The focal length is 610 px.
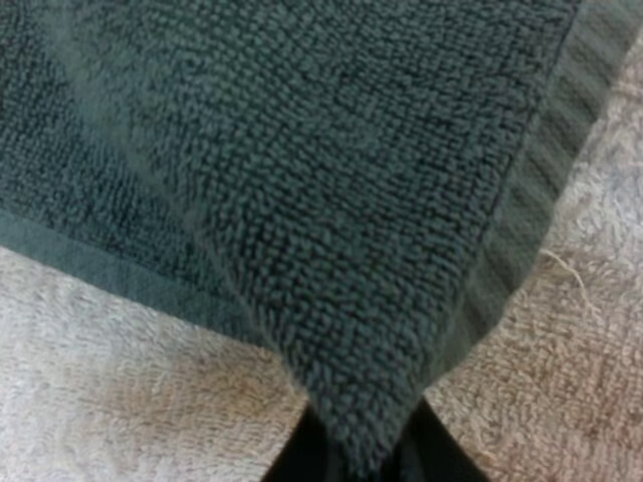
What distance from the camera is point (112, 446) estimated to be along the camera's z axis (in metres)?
0.17

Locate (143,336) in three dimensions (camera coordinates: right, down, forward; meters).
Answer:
(-0.048, 0.023, 0.160)

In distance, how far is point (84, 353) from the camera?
16.3 centimetres

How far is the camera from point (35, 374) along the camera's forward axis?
0.540 ft

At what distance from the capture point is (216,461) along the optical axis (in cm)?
16.3

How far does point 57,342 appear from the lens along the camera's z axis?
16.3cm

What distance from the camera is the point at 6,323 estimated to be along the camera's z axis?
16.3 cm

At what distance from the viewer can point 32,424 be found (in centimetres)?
16.6

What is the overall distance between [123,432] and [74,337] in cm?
2.8

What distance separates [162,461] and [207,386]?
0.02m

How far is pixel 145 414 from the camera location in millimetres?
163

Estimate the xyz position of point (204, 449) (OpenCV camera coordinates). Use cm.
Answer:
(-3.3, 5.3, 16.3)

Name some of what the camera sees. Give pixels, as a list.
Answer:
- towel (331,201)
